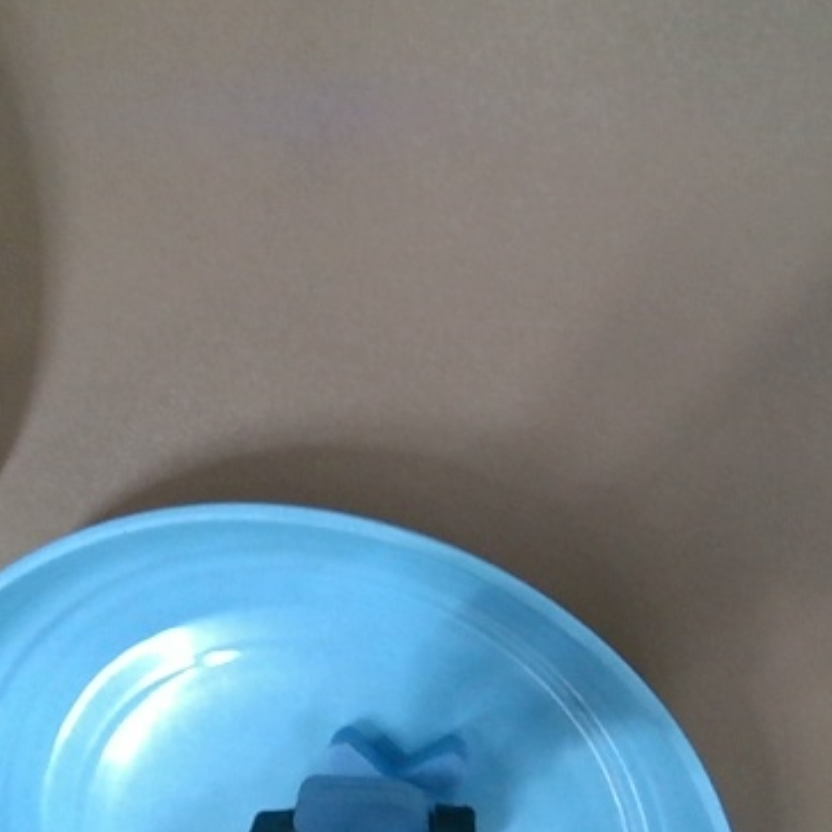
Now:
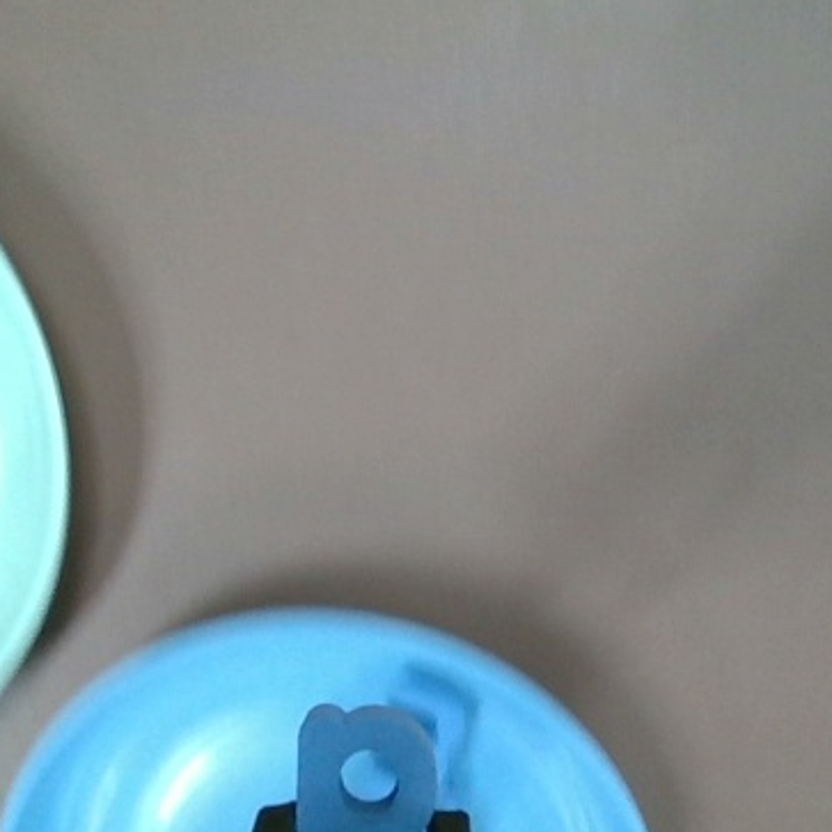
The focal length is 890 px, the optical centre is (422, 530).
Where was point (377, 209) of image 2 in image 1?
out of view
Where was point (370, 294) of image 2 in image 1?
out of view
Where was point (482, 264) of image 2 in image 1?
out of view
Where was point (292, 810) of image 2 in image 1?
on the gripper
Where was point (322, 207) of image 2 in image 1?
out of view
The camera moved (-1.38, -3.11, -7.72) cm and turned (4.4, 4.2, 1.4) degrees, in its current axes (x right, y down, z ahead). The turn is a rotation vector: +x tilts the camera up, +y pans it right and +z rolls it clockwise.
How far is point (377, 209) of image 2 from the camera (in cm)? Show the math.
In image 1: out of view, so can't triangulate
Depth by eye ~ 24.4 cm
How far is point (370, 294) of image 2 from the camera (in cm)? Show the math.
In image 1: out of view, so can't triangulate
Depth by eye ~ 24.9 cm
